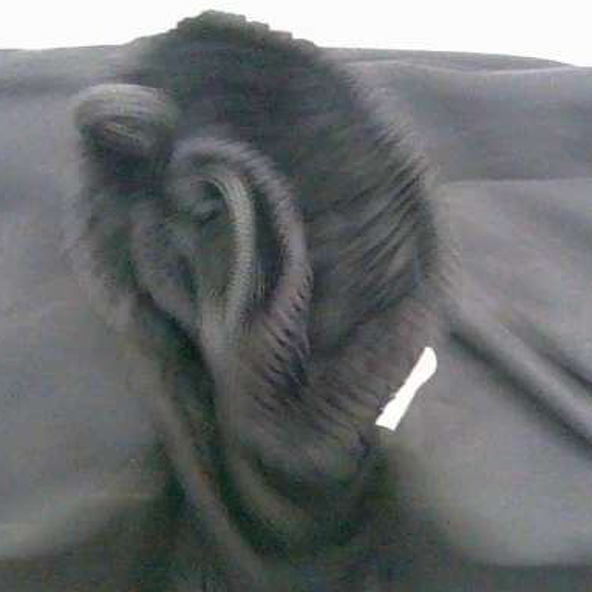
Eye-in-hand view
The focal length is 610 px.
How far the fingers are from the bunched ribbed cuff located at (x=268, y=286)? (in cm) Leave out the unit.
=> 3.5
